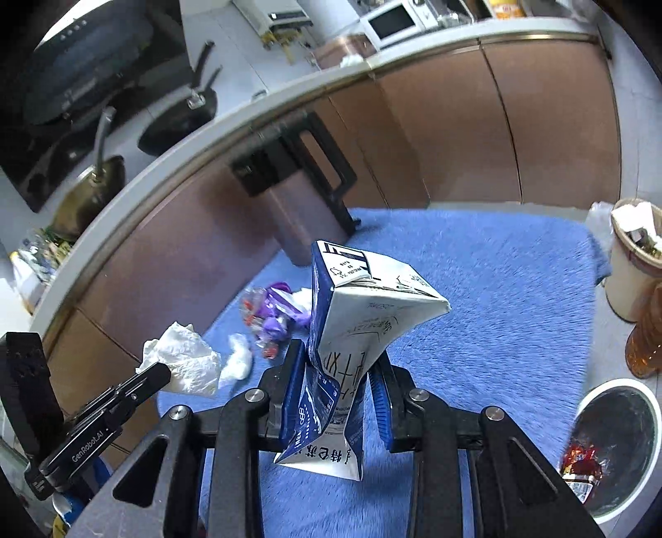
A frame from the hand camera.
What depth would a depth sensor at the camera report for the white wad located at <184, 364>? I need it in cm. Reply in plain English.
The camera is separated from the white wad located at <184, 364> by 18.0 cm.

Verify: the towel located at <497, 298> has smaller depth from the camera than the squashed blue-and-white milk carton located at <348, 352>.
No.

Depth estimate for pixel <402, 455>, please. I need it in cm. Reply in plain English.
The camera depth at pixel <402, 455> is 17.3 cm.

